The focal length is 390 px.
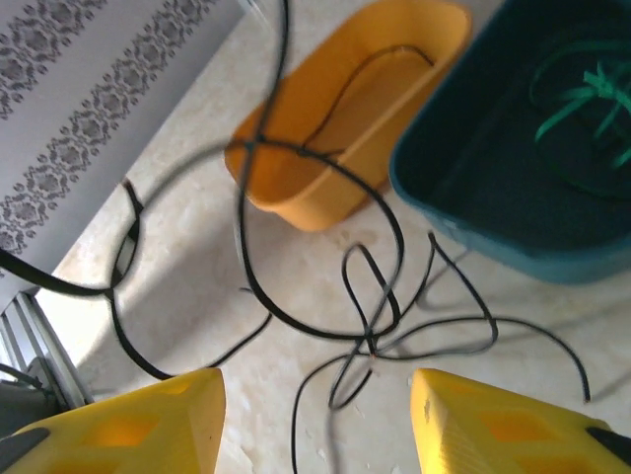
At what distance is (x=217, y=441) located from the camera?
8.9cm

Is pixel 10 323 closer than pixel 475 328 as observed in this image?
No

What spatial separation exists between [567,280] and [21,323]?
2.391 ft

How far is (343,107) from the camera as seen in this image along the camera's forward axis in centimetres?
43.8

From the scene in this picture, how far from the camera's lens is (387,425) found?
255 mm

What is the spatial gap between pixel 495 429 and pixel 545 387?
0.188 m

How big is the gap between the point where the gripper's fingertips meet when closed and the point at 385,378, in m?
0.195

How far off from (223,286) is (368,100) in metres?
0.253

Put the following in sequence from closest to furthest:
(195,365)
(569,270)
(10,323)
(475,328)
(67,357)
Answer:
1. (569,270)
2. (475,328)
3. (195,365)
4. (67,357)
5. (10,323)

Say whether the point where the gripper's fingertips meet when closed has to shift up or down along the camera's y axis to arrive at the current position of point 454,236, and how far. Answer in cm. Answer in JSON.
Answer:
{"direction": "up", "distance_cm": 3.9}

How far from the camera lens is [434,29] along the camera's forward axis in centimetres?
36.7

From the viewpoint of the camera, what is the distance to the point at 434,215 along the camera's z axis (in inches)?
9.23

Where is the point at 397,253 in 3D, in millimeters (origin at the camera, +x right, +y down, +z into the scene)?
(67, 10, 315)

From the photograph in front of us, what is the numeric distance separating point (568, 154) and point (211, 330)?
33.8 cm

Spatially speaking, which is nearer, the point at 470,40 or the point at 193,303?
the point at 470,40

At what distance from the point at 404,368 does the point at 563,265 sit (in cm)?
12.4

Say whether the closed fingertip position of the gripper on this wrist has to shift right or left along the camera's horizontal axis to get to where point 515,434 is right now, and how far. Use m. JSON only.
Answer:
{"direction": "right", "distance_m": 0.035}

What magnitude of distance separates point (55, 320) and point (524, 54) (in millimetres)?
656

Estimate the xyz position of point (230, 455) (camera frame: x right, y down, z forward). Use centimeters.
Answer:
(-6.8, 16.9, 30.4)

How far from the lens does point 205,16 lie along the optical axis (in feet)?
2.521

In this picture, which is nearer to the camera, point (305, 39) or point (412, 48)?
point (412, 48)

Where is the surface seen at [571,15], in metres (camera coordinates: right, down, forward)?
(0.208, -0.184, 0.313)

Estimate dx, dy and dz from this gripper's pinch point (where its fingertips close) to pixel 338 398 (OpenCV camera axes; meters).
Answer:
(0.016, 0.079, 0.188)

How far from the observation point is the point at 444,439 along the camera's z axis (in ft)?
0.240

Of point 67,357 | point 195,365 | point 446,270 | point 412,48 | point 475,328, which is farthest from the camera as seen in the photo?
point 67,357

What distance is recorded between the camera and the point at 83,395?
436mm

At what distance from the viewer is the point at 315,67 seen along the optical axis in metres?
0.413
